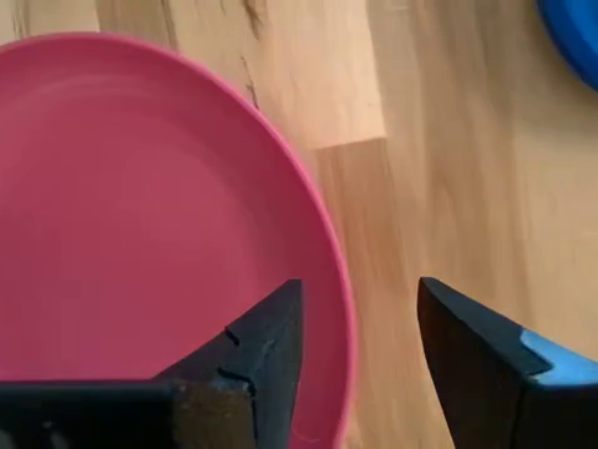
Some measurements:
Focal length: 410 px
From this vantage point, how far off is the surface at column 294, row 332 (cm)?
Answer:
That's 8.4 centimetres.
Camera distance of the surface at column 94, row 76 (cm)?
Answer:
It's 19.8 centimetres away.
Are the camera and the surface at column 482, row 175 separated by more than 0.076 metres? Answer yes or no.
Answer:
Yes.
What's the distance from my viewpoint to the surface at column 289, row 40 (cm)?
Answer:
The camera is 18.4 centimetres from the surface at column 289, row 40.
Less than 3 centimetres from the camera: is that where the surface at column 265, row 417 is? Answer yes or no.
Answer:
No.
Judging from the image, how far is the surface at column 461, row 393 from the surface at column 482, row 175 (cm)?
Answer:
11.3 centimetres
